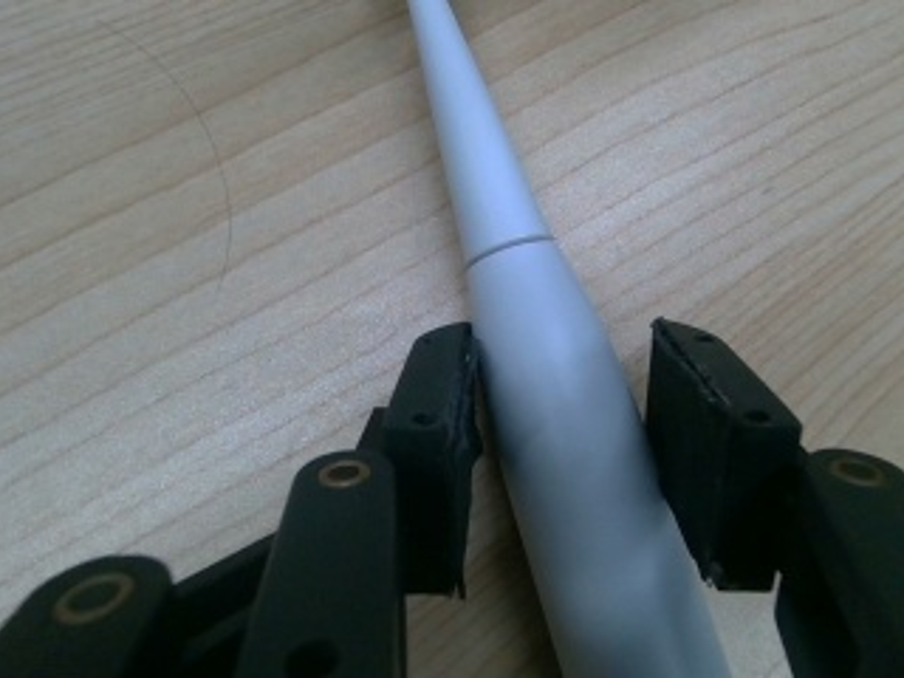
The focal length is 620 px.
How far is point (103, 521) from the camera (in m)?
0.102
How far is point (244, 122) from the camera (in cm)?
11.6
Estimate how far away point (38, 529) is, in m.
0.101
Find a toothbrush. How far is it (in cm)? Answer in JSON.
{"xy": [611, 566], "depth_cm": 7.9}
